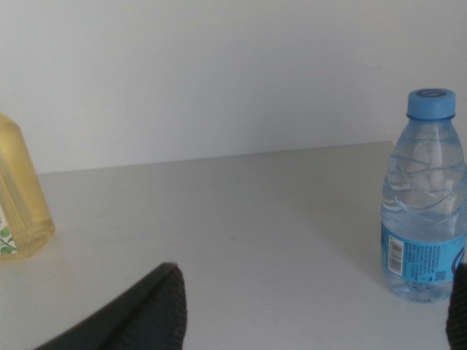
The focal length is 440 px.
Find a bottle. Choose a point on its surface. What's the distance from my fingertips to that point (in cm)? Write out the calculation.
Where the fingertips would meet: at (319, 291), depth ≈ 11.9 cm
Bottle: at (426, 194), depth ≈ 31.5 cm
Ahead = object depth - fingertip depth = 31.5 - 11.9 = 19.6 cm
Right of the fingertips ≈ 8.7 cm
Down from the fingertips ≈ -1.7 cm
Distance = √(ahead² + right² + down²) = √(19.6² + 8.7² + (-1.7)²) = 21.5 cm
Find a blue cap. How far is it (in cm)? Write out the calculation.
Location: (430, 101)
Opposite edges: (408, 104), (454, 104)
Span in pixels = 454 - 408 = 46 px
True span ≈ 3.1 cm
Depth = focal length · true span / span in pixels = 440 · 3.1 / 46 = 29.7 cm
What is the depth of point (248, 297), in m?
0.365
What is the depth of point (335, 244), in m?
0.428
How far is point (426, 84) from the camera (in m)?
0.627
